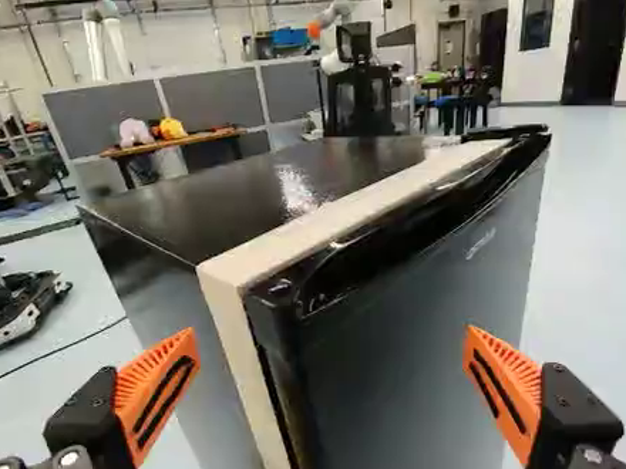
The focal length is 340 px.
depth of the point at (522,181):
37.3 centimetres
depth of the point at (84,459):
10.0 centimetres
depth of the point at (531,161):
38.6 centimetres
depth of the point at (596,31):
524.8 centimetres
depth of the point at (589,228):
181.6 centimetres
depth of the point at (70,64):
556.6 centimetres
